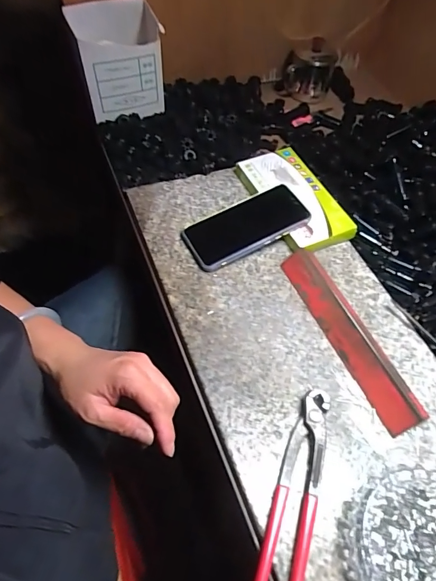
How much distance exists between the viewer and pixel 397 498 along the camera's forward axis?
1.218ft

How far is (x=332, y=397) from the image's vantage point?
43.3 cm

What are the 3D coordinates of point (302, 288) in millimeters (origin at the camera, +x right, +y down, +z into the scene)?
(104, -3, 501)

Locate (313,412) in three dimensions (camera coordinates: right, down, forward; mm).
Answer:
(94, 120, 407)

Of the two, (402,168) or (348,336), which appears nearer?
(348,336)

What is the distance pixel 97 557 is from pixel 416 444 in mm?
329

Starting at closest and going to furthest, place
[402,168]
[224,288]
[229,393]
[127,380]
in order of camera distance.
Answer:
1. [127,380]
2. [229,393]
3. [224,288]
4. [402,168]

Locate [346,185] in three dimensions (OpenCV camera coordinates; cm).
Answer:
(19.4, -15.8, 60.8)

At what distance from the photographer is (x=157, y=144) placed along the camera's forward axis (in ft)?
2.06

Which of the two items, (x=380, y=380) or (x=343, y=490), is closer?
(x=343, y=490)

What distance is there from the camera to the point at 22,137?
109.5cm

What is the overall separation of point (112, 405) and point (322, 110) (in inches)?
25.99

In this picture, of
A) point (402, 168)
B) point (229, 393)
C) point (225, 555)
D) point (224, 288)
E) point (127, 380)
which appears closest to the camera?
point (127, 380)

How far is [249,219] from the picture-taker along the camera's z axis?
1.775ft

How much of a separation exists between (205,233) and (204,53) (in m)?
0.37

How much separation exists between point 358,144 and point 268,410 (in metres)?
0.47

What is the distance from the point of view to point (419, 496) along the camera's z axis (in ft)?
1.22

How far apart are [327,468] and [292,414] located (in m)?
0.06

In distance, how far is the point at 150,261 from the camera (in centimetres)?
51.8

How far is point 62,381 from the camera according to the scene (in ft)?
1.22

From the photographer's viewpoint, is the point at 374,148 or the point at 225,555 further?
the point at 225,555

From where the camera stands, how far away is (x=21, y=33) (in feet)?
3.02

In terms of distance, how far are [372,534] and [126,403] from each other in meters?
0.24
